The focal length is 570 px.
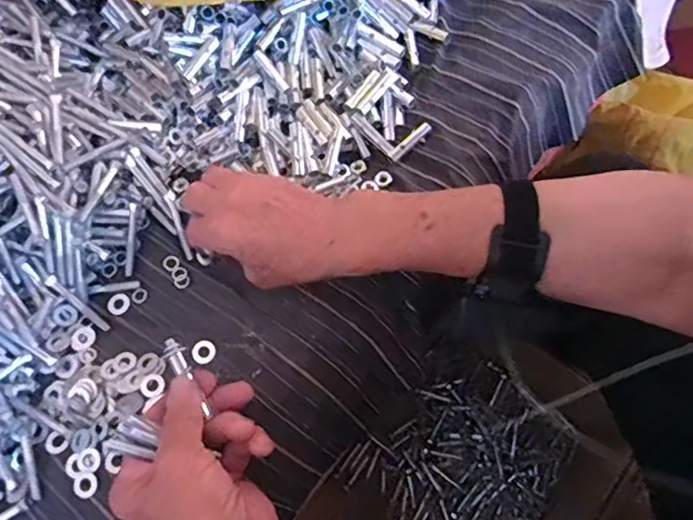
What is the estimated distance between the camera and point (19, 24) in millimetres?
497

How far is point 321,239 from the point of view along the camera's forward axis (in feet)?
1.198

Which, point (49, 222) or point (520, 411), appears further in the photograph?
point (520, 411)

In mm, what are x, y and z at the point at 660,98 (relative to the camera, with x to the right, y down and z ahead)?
(436, -223, 766)

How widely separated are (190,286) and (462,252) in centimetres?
21.5

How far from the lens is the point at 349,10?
50.6cm

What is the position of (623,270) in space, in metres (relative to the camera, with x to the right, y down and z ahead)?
(0.172, 0.007, 0.344)

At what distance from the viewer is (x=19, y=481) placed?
39.9 centimetres

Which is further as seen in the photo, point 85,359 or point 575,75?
point 575,75

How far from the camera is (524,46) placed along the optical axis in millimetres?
506

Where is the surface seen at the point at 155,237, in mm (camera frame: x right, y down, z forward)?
(-153, -18, 464)

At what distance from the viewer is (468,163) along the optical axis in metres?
0.468

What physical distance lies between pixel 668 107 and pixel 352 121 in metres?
0.541

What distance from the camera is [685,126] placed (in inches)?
25.53

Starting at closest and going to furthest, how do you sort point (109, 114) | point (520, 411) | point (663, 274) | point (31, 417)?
point (663, 274) → point (31, 417) → point (109, 114) → point (520, 411)

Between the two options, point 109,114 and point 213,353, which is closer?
point 213,353

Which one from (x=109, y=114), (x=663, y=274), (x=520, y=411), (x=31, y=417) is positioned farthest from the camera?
(x=520, y=411)

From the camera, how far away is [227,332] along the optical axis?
0.426m

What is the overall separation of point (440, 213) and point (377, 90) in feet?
0.542

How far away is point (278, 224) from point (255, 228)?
0.015m

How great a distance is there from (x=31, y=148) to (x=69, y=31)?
12.9 centimetres

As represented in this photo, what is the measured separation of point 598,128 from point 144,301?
0.609m

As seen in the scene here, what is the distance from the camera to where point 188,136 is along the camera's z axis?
478mm
